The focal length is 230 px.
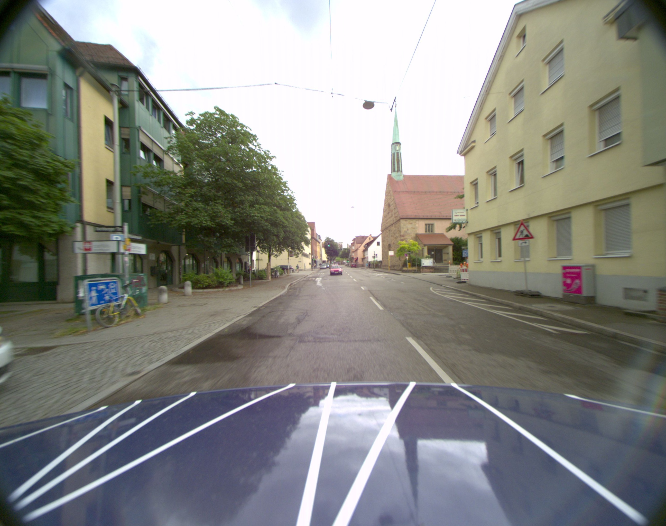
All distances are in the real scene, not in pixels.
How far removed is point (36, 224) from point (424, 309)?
41.2 feet

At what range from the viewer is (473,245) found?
13487 mm

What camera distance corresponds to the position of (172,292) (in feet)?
44.2

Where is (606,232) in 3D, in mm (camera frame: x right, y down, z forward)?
(8098, -986, 6951)

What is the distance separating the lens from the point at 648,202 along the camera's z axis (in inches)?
227

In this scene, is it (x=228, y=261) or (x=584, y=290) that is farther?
(x=228, y=261)

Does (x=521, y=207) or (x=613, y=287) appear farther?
(x=521, y=207)

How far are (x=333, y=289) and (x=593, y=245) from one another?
1148cm

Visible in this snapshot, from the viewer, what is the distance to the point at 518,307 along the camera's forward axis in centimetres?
798

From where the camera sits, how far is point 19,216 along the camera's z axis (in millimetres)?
6745

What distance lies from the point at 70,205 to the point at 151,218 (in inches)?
183

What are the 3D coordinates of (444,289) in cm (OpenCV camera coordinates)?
(663, 145, 1401)

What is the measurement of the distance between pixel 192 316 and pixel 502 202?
13.7 meters

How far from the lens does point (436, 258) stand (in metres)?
38.6

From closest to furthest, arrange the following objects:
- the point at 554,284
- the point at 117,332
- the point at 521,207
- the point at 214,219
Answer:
the point at 117,332 < the point at 554,284 < the point at 521,207 < the point at 214,219

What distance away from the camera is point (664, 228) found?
5.49m

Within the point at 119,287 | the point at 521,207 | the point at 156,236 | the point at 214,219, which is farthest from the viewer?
the point at 156,236

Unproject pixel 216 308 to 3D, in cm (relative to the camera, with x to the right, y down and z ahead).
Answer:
(-466, 172, 927)

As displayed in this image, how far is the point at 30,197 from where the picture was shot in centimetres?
697

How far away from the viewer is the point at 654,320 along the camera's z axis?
559 centimetres

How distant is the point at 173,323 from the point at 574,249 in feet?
42.5

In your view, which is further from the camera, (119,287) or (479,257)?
(479,257)

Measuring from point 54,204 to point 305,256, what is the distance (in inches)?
1846
